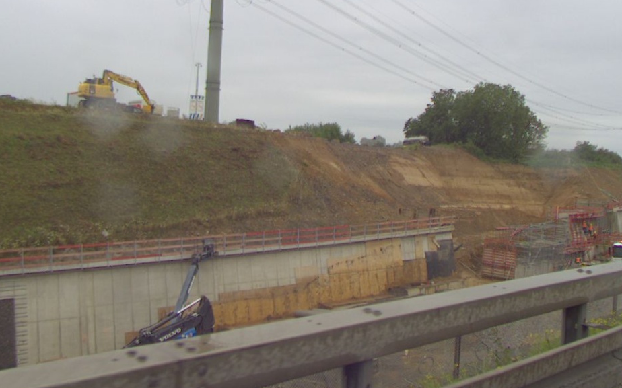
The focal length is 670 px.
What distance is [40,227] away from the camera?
41045 mm

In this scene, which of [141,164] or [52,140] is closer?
[52,140]

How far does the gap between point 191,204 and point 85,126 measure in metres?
11.6

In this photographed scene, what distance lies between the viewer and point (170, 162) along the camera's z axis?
5587cm

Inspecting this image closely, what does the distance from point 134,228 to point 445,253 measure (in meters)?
32.8

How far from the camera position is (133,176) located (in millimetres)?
51648

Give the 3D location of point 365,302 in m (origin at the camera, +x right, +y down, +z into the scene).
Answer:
(4.41, 8.57, 55.36)

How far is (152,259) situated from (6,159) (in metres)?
13.7

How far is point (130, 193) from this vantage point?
4967 centimetres

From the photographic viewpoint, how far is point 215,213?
2066 inches

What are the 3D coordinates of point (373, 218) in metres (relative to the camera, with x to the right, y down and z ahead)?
(5.86, 2.23, 63.92)

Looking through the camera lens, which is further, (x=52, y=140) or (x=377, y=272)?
(x=377, y=272)

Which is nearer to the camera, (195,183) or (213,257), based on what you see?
(213,257)

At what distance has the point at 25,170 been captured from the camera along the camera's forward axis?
4620cm

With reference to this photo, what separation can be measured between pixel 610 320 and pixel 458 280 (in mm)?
41877

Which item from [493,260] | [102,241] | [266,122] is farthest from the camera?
[493,260]

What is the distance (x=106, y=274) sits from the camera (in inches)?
1606

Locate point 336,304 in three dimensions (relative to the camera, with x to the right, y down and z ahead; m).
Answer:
(2.02, 8.38, 53.32)

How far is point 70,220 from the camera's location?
44032 millimetres

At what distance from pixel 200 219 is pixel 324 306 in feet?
38.9

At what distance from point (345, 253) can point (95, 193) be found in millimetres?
20940

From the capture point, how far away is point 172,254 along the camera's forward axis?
43.7m

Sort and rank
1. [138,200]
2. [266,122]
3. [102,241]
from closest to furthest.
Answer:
1. [102,241]
2. [138,200]
3. [266,122]
